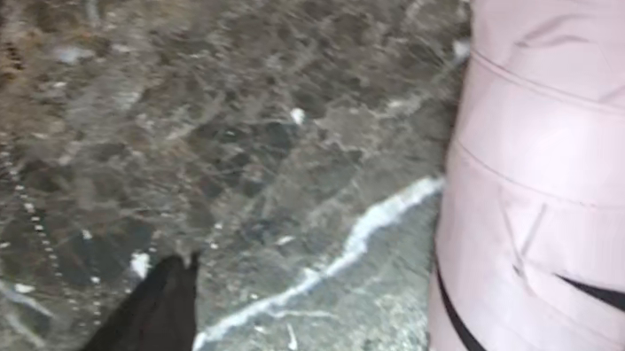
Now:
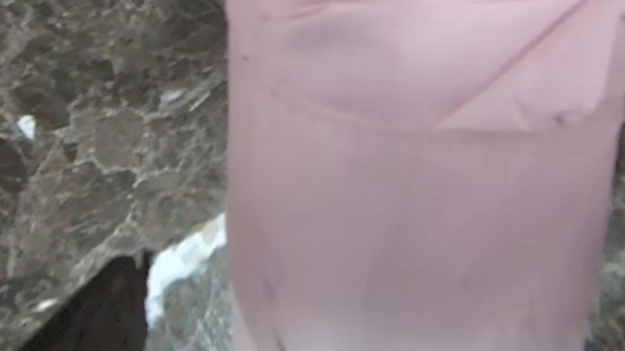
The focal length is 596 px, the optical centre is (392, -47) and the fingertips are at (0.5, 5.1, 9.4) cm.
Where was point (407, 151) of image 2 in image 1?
[589, 118]
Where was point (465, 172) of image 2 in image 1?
[614, 131]
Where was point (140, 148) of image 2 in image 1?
[369, 136]
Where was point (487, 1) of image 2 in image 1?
out of view
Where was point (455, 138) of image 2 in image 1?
[609, 110]
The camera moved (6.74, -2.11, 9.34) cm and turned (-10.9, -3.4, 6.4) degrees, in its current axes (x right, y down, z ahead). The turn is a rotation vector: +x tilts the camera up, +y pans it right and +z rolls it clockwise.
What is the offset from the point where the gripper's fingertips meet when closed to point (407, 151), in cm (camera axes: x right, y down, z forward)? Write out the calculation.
Same point in image 1: (589, 118)
Lens distortion: small
Corrected for the turn = (589, 118) rotated by (10.9, 3.4, -6.4) degrees = (633, -21)
Shift in x = 633 - 407 = 226 px
Pixels from centre = 633 - 392 = 241 px
Depth = (focal length * move right - pixels from centre * move ahead) / shift = (596 * 6.74 - 241 * 9.34) / 226 = (4017.04 - 2250.94) / 226 = 1766.1 / 226 = 7.8 cm
Right of the camera ~ 0.2 cm
Down from the camera ~ 2.4 cm
From the fingertips = (right, down, depth) - fingertips = (0.2, 2.4, 7.8) - (0.5, 5.1, 9.4) = (-0.3, -2.7, -1.6) cm
Between the fingers? no
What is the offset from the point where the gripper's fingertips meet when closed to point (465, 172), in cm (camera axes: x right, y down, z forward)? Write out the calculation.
Same point in image 1: (614, 131)
Lens distortion: small
Corrected for the turn = (614, 131) rotated by (10.9, 3.4, -6.4) degrees = (659, -11)
Shift in x = 659 - 465 = 194 px
Pixels from centre = 659 - 392 = 267 px
Depth = (focal length * move right - pixels from centre * move ahead) / shift = (596 * 6.74 - 267 * 9.34) / 194 = (4017.04 - 2493.78) / 194 = 1523.26 / 194 = 7.9 cm
Right of the camera ~ 1.0 cm
Down from the camera ~ 2.7 cm
From the fingertips = (right, down, depth) - fingertips = (1.0, 2.7, 7.9) - (0.5, 5.1, 9.4) = (0.5, -2.4, -1.5) cm
Between the fingers? no
